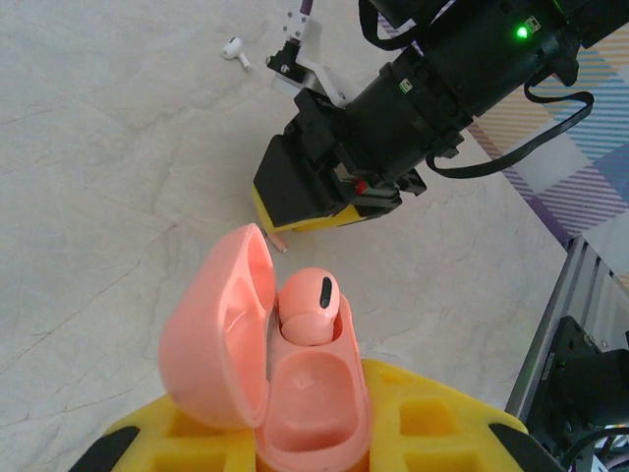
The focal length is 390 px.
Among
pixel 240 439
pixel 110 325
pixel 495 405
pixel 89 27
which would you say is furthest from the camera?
pixel 495 405

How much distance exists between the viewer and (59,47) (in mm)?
279

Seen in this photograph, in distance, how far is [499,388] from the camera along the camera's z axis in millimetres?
347

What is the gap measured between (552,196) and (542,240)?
12.7cm

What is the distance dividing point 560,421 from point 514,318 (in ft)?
0.34

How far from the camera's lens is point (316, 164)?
232 millimetres

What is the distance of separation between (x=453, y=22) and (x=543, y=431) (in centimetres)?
34.3

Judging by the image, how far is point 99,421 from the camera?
0.621 ft

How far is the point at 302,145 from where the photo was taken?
0.798 feet

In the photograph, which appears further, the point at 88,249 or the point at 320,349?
the point at 88,249

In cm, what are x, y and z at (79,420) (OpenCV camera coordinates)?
(-11.2, 8.9, 18.5)

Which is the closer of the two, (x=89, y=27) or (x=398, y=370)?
(x=398, y=370)

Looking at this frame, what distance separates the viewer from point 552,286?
1.596ft

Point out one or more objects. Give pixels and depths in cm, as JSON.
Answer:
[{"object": "open pink case", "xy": [216, 334], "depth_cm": 5.4}, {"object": "white earbud", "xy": [233, 49], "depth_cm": 36.6}, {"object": "pink earbud", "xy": [313, 305], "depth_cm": 8.9}]

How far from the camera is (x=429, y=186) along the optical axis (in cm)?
44.8

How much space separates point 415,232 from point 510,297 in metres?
0.14

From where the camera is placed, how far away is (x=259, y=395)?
68mm

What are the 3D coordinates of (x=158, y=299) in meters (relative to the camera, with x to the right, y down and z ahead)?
(-0.091, 0.037, 0.232)
